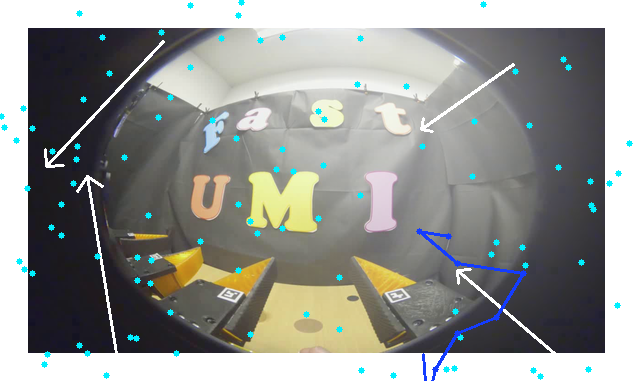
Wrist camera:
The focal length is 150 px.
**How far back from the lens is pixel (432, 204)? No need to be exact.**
Looking through the camera, pixel (432, 204) is about 580 mm away.

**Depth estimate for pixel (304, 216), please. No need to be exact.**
Pixel (304, 216) appears at a camera distance of 631 mm.

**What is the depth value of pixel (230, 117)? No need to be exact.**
Measured from the camera, pixel (230, 117) is 721 mm away.

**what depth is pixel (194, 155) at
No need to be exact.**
The estimated depth of pixel (194, 155) from the camera is 701 mm.

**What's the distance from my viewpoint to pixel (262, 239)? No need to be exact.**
The scene depth at pixel (262, 239) is 628 mm.

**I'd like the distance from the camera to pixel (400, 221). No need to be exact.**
Pixel (400, 221) is at a depth of 594 mm.

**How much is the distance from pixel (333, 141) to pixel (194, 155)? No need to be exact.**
distance from pixel (333, 141) to pixel (194, 155) is roughly 884 mm

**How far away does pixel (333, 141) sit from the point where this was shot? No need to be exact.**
Measured from the camera, pixel (333, 141) is 659 mm away.

